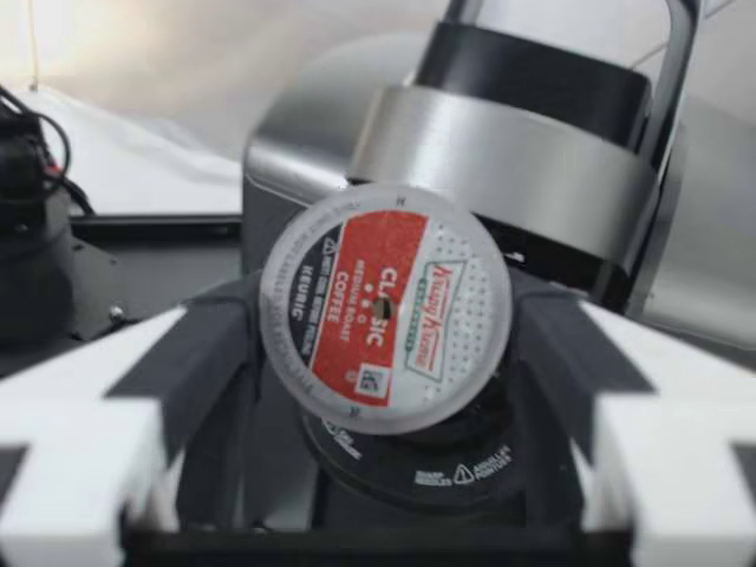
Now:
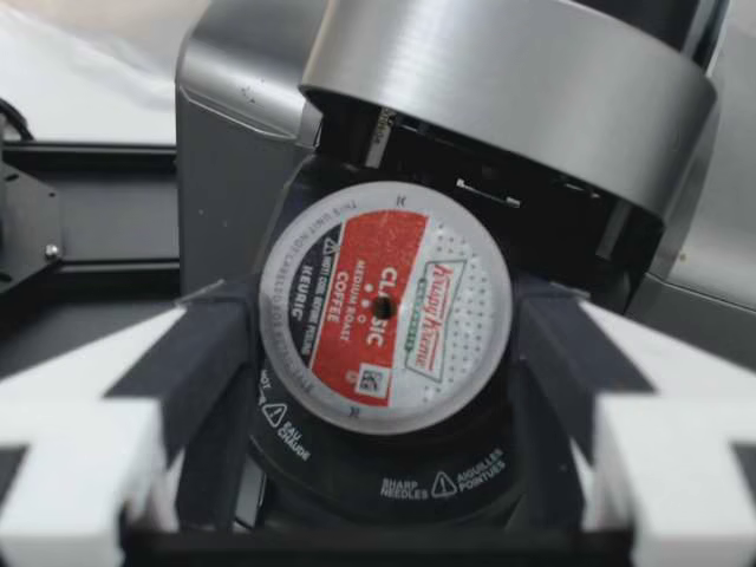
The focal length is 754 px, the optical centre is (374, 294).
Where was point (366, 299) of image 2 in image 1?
moved
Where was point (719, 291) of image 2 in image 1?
[684, 322]
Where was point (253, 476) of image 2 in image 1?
[302, 502]
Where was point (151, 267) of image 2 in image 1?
hidden
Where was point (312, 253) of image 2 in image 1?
moved
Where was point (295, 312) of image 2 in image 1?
moved
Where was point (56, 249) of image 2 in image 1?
[120, 310]
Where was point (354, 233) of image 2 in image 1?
moved
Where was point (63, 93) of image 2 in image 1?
[119, 172]
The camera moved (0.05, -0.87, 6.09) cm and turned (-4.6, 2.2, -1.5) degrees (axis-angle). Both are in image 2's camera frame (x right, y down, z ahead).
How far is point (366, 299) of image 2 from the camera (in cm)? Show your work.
Same point in image 1: it moved, so can't triangulate
Depth by eye ≈ 11.4 cm
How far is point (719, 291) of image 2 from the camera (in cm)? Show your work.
Same point in image 1: (684, 322)
Lens distortion: small
With the camera's turn undone = (684, 322) rotated by (4.6, -2.2, 1.5) degrees = (651, 269)
Parallax in x = 651 − 719 = -68 px
Pixels from centre = 651 − 374 = 277 px
Depth = (focal length × move right − pixels from centre × move ahead) ÷ parallax = (754 × 0.05 − 277 × 6.09) ÷ (-68) = (37.7 − 1686.93) ÷ (-68) = -1649.23 ÷ (-68) = 24.3 cm
